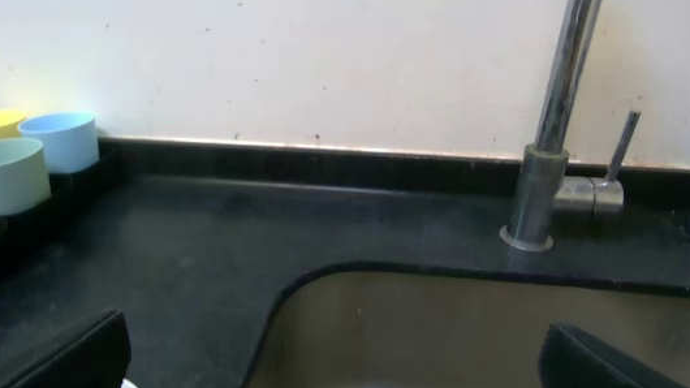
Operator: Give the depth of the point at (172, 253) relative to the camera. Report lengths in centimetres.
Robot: 39.4cm from the camera.
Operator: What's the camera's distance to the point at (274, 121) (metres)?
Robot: Depth: 0.492m.
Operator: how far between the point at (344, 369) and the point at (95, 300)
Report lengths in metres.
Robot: 0.208m
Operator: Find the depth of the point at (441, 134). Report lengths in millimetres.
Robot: Somewhere near 474mm.
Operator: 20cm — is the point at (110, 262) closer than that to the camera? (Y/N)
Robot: N.
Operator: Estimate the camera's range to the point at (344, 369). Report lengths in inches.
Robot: Estimated at 12.0in.
